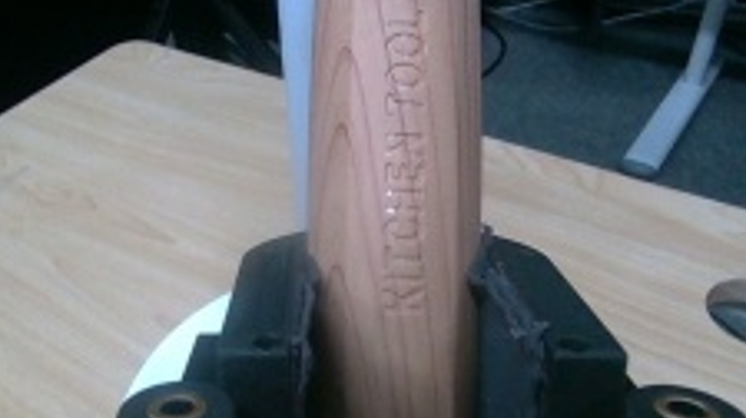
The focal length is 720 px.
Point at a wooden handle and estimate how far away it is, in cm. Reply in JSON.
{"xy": [392, 144], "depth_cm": 9.3}
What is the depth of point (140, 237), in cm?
46.4
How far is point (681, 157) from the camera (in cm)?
143.7
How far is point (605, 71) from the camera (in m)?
1.72
